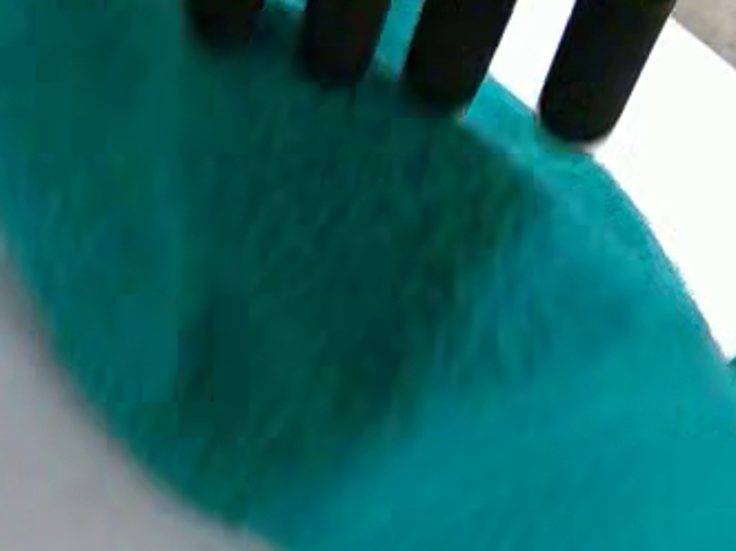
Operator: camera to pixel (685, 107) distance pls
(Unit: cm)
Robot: About 46.6 cm.
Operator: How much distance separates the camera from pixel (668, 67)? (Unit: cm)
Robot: About 50.6 cm.
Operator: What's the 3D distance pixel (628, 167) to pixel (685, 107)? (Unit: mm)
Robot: About 131 mm.
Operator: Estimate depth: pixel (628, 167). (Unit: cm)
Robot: About 35.8 cm.
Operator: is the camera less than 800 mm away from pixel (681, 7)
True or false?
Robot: True.
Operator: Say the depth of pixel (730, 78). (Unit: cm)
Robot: About 57.6 cm.
